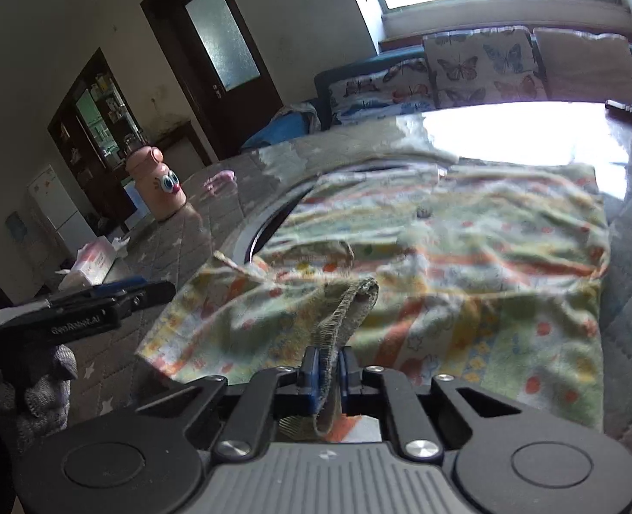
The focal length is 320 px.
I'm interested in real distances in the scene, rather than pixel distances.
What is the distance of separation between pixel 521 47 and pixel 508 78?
0.666ft

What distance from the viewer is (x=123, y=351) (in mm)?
288

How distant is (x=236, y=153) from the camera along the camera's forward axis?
9.081 ft

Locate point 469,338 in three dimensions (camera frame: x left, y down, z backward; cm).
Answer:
(-8.2, 4.3, -15.4)

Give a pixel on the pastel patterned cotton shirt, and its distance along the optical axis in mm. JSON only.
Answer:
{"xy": [457, 255], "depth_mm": 215}

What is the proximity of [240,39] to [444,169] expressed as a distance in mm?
2607

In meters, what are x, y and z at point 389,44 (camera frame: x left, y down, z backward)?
(-0.457, -1.389, -1.712)

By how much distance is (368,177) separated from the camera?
37.4cm

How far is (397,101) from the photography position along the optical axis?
1.53 meters

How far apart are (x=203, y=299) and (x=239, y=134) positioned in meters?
2.73

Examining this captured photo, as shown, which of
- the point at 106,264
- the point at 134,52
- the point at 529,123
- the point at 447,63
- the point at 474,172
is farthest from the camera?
the point at 134,52

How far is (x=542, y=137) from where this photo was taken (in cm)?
31.3

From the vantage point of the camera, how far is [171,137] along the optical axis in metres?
2.49

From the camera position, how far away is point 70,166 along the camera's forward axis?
370.6 centimetres

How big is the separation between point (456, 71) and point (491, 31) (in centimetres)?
31.1

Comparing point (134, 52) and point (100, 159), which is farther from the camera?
point (100, 159)

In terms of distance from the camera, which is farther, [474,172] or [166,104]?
[166,104]

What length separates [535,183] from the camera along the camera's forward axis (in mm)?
240
